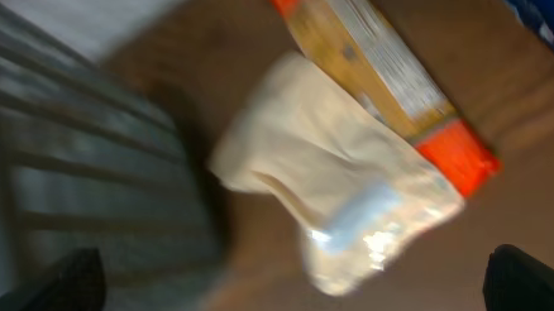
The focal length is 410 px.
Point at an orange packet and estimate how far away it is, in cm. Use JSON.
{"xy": [345, 37], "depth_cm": 39.0}
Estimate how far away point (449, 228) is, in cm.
35.8
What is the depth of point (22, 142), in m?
0.204
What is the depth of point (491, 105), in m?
0.368
